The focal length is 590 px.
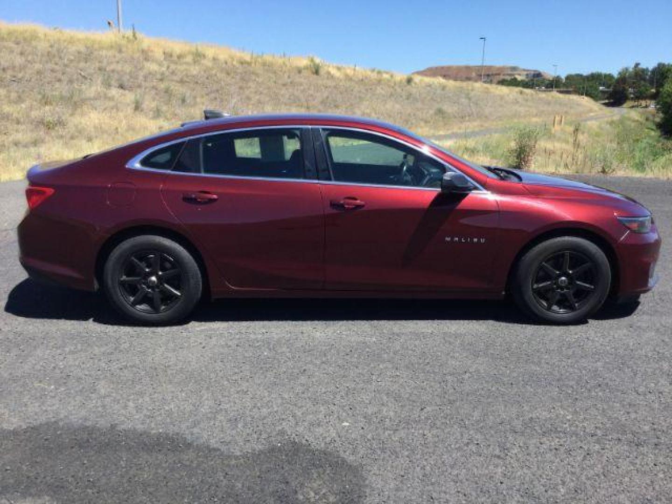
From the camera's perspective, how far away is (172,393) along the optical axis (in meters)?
3.52

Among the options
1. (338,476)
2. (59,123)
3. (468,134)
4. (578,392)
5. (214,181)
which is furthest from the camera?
(468,134)

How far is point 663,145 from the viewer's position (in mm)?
26609

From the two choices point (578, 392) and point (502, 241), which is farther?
point (502, 241)

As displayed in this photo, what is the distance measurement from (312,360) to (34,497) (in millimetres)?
1842

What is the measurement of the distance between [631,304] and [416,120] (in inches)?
1432

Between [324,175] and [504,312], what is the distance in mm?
1917

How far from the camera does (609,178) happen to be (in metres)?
13.3

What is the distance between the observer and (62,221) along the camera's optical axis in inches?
175

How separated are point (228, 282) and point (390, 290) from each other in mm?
1239

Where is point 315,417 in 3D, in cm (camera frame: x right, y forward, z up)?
(-11, 325, -91)

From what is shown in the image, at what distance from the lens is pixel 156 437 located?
120 inches

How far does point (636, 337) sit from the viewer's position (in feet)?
14.5

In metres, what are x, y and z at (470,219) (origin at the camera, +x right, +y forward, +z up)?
(1.00, 4.41, 0.24)

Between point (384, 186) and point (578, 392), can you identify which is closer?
point (578, 392)

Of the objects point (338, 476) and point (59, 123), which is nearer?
point (338, 476)

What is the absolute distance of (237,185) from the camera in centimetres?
442

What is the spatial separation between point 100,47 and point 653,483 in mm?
39166

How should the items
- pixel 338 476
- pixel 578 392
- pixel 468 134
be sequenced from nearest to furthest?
pixel 338 476, pixel 578 392, pixel 468 134

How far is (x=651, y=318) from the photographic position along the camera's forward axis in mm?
4805

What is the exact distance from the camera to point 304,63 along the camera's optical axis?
157 feet

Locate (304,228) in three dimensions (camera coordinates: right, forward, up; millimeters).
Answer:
(-233, 4391, 171)

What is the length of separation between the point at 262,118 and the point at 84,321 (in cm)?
212
